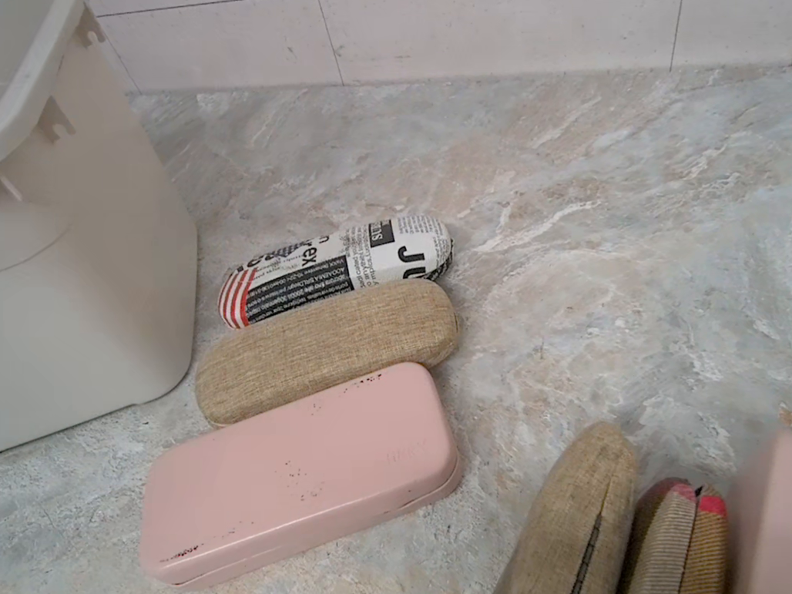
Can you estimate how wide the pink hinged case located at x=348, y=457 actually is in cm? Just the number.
7.2
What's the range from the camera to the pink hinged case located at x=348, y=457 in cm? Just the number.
26.2
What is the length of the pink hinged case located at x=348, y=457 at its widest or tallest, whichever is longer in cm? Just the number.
16.4
